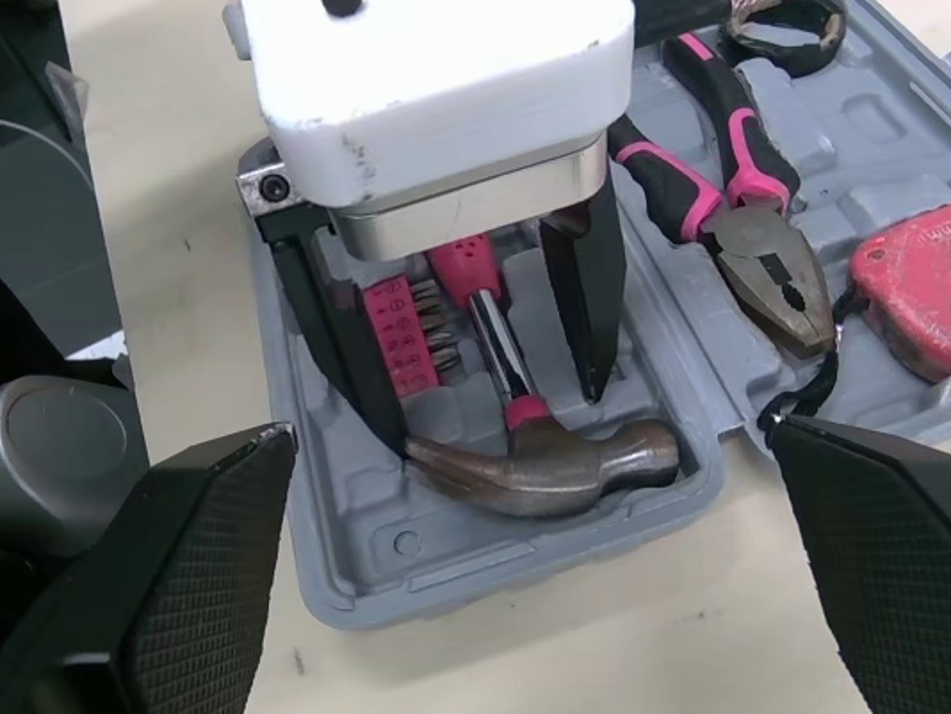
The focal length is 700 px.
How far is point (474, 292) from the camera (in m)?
0.22
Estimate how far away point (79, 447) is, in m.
0.33
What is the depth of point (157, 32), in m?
0.37
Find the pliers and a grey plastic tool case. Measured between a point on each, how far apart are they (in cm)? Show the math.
Pliers: at (768, 262), depth ~ 21.0 cm
Grey plastic tool case: at (898, 132), depth ~ 23.1 cm
Offset across the image ~ 7.0 cm
Depth offset = 23.1 - 21.0 = 2.1 cm
Distance = sqrt(offset across the image**2 + depth offset**2) = sqrt(7.0**2 + 2.1**2) = 7.3 cm
